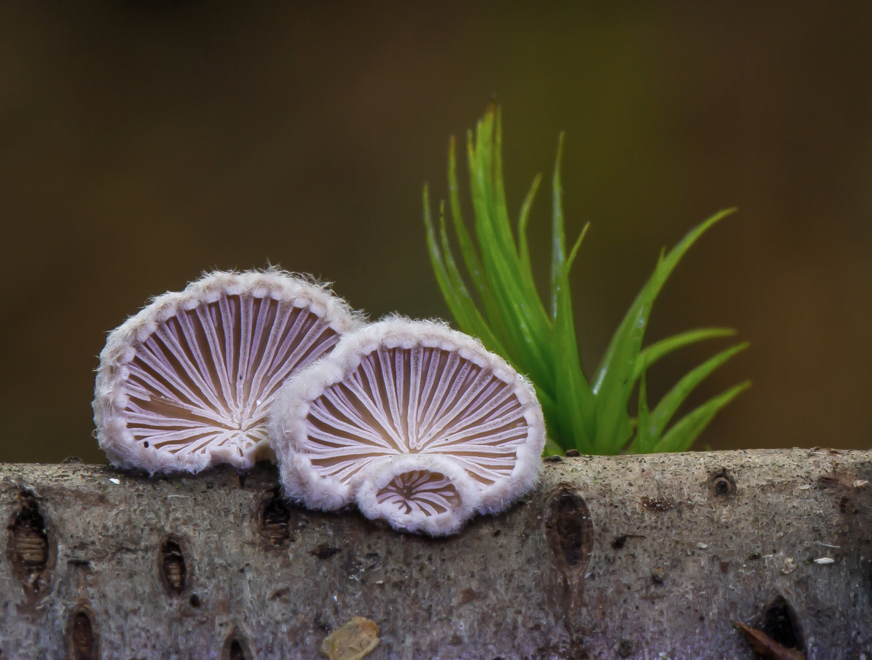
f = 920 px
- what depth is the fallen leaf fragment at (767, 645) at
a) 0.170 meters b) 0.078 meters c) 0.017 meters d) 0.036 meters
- d
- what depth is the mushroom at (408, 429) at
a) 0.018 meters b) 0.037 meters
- b
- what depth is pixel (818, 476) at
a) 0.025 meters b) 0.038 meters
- b
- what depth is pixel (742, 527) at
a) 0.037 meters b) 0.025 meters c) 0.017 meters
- a
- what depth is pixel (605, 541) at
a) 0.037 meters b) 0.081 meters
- a
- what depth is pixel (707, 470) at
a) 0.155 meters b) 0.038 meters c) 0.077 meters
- b
